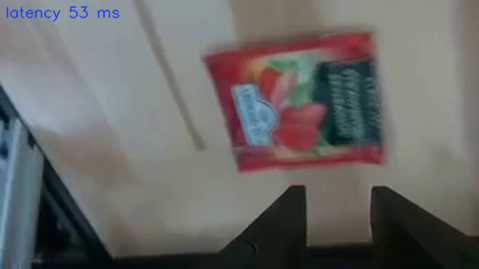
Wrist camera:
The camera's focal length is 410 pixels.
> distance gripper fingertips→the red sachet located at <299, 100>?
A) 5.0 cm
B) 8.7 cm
B
